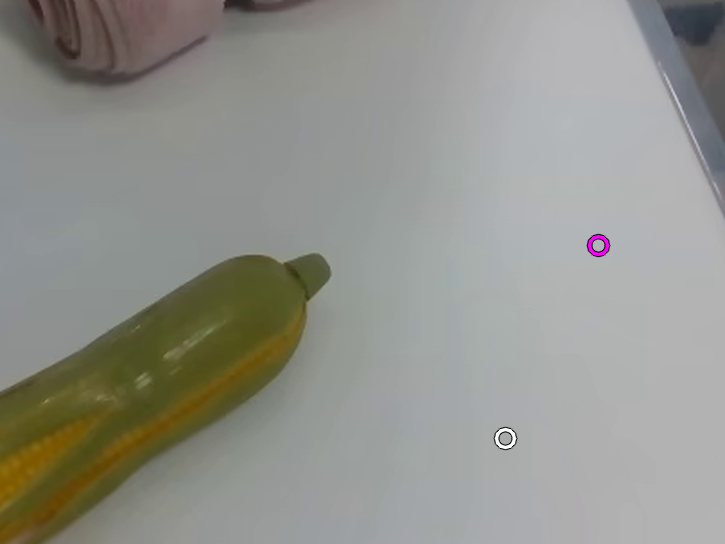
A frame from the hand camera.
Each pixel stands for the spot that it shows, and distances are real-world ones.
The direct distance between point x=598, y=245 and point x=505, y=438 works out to 0.120 m.
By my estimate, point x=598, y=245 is 0.443 m from the camera.
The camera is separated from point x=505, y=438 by 0.374 m.
